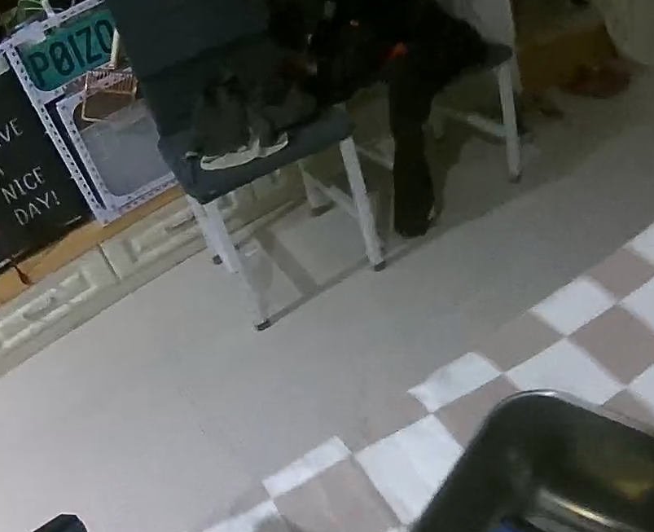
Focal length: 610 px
depth to the point at column 86, row 404 (m) ... 1.41
the point at column 273, row 456 camera distance (m) ... 1.17
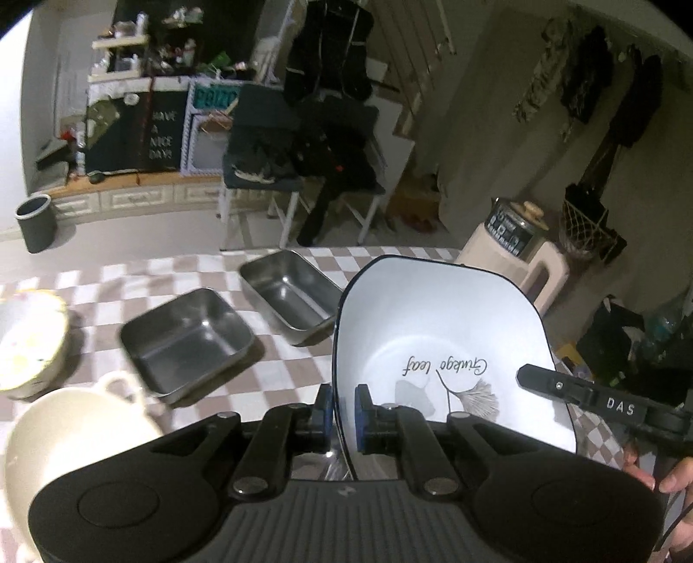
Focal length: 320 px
depth to the point at column 101, row 244 (m) ... 1.36
the point at column 311, row 218 camera distance (m) ... 1.72
